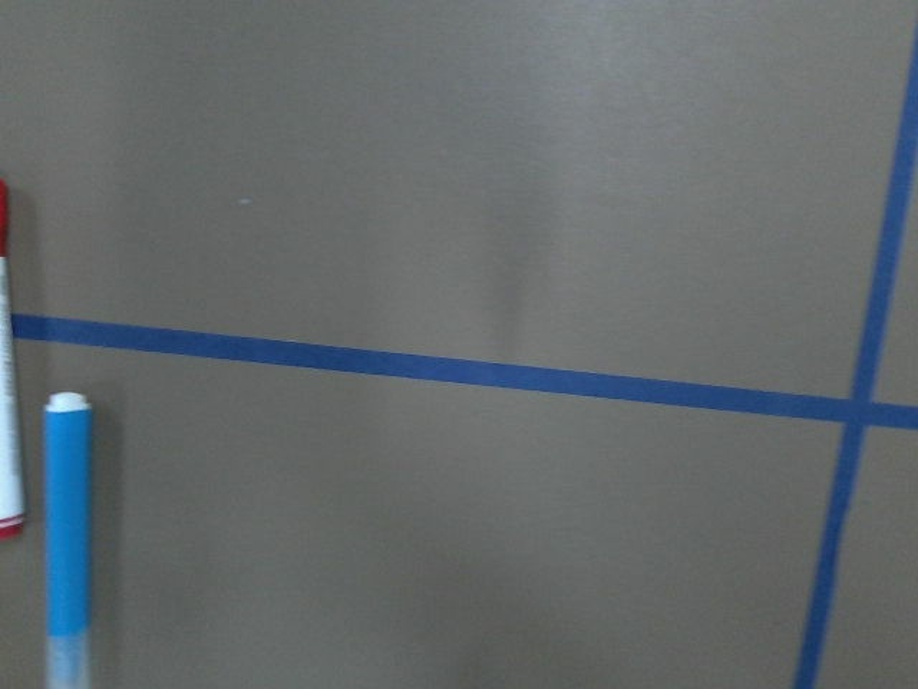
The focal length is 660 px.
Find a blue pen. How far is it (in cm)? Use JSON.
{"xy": [68, 412], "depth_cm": 26.0}
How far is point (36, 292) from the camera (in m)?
0.27
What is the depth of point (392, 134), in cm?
26.9
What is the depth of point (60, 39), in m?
0.26
